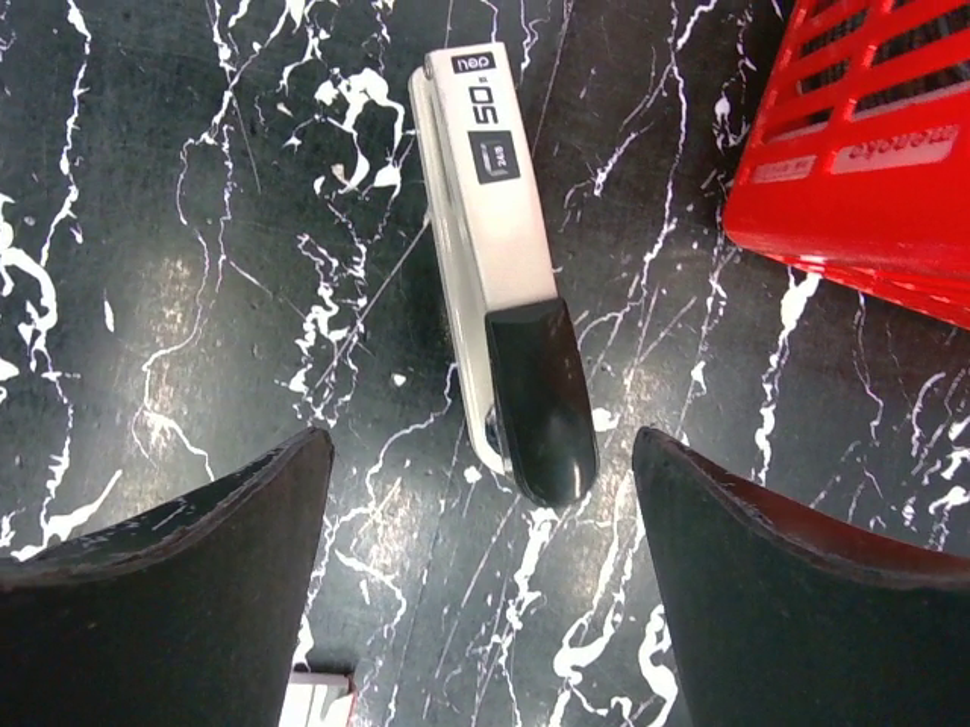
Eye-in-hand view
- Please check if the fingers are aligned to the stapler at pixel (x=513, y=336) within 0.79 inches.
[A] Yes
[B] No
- [A] Yes
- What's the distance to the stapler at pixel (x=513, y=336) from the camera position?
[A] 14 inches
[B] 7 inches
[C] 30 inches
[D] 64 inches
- [B] 7 inches
